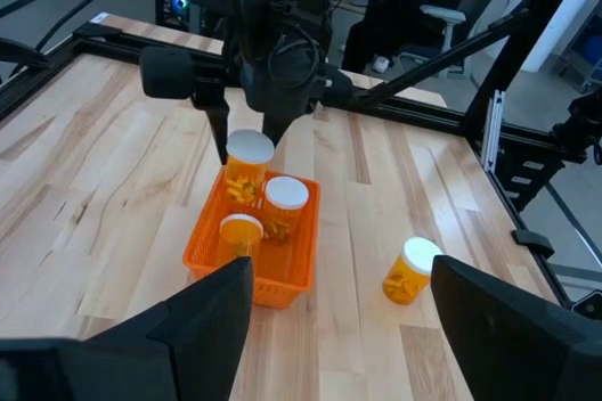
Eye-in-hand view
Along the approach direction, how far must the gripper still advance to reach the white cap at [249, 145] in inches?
approximately 10.1 in

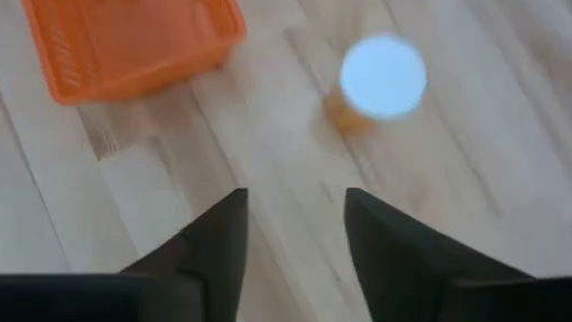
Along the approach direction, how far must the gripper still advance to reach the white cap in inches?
approximately 3.5 in

